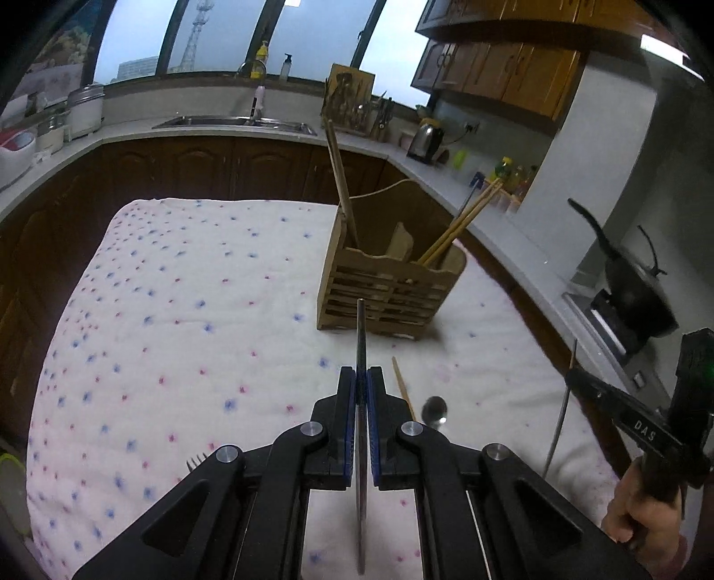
Question: Distance from camera to the surface at (159, 276) minus distance to the surface at (322, 487): what is it?
Answer: about 250 mm

Question: Can you tell me whether the surface at (226, 199) or the surface at (496, 448) is closer to the camera?
Answer: the surface at (496, 448)

Question: Nearer to camera: the surface at (134, 242), or the surface at (240, 92)?
Answer: the surface at (134, 242)

